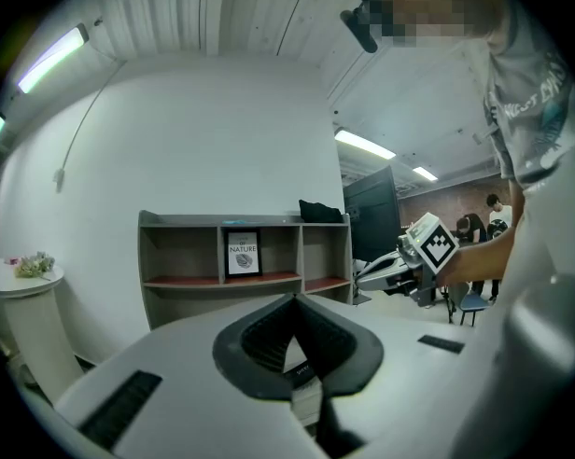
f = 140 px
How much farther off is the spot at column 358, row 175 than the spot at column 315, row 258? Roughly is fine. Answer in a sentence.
The spot at column 358, row 175 is 98 in farther back.

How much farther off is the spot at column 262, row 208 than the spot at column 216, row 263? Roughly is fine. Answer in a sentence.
The spot at column 262, row 208 is 3 in farther back.

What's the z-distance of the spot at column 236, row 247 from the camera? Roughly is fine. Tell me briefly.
Looks like 23 in.

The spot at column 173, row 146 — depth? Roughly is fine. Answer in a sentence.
That's 21 in.

